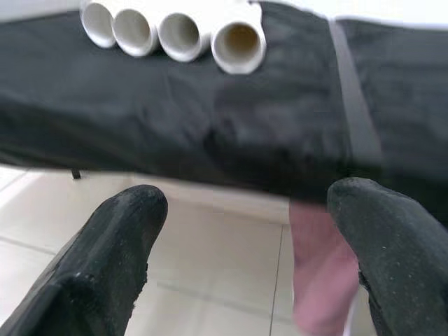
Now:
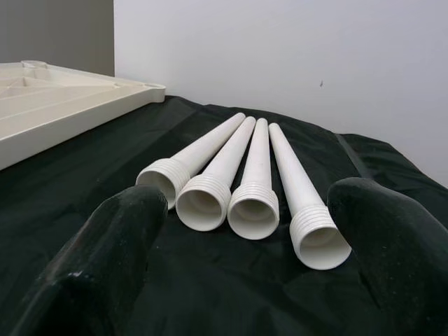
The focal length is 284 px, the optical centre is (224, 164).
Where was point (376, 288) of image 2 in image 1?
on the gripper
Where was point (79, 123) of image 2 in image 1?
out of view
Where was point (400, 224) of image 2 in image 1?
on the gripper
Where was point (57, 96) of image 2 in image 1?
out of view
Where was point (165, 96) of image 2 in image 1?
out of view
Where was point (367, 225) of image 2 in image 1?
on the gripper
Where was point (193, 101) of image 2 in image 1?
out of view
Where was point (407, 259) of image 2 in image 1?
on the gripper
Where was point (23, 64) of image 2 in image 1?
out of view
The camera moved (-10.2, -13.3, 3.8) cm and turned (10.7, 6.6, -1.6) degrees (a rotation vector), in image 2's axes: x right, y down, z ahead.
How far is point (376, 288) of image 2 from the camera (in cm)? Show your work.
Match in image 1: it moves with the camera, so can't triangulate
Depth by eye ≈ 7.5 cm
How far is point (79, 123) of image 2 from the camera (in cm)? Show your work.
Match in image 1: out of view, so can't triangulate
Depth by eye ≈ 44.2 cm
